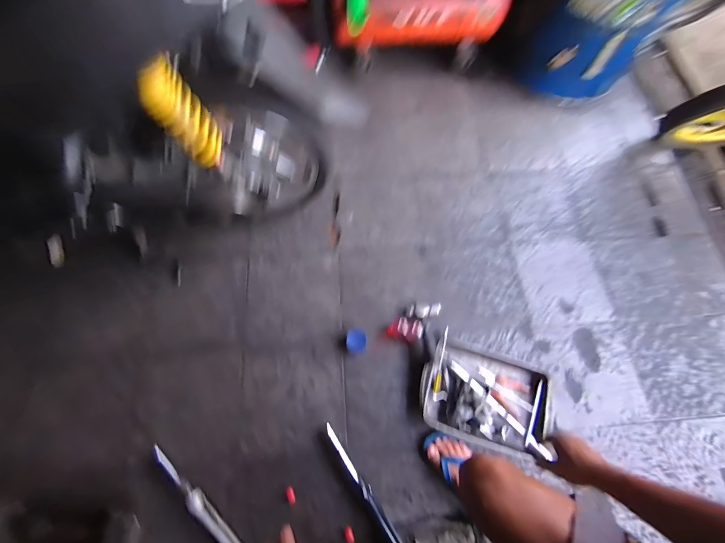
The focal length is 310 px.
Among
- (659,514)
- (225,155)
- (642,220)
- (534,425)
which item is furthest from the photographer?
(642,220)

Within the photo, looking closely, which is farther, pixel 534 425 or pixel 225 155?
pixel 534 425

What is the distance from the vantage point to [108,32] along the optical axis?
63.9 cm

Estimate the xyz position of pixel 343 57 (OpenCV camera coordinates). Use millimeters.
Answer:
(-78, -869, 1255)

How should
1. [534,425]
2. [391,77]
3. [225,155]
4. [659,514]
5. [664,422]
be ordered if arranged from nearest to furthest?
[659,514]
[225,155]
[534,425]
[664,422]
[391,77]

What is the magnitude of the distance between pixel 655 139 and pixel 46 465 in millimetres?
2130

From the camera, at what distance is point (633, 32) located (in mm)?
1073

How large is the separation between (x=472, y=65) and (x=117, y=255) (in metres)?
1.493

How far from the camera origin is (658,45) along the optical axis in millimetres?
1371

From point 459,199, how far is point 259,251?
723 millimetres

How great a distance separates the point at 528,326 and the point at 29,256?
1.373 m

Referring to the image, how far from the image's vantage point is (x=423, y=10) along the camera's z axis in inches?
46.17

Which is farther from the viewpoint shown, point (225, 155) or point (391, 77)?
point (391, 77)

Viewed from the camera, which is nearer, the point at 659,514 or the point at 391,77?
the point at 659,514

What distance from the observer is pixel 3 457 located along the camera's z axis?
0.759 metres

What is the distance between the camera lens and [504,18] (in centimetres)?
120.5

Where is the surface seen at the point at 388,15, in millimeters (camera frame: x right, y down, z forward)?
(97, -959, 1158)

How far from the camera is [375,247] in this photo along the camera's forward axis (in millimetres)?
1050

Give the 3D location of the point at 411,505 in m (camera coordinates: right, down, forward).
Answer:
(0.127, 0.609, 0.806)

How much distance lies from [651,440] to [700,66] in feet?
6.126

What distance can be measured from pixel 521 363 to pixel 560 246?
0.440m

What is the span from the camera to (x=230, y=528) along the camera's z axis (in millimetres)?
761

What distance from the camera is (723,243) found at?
108.7 cm
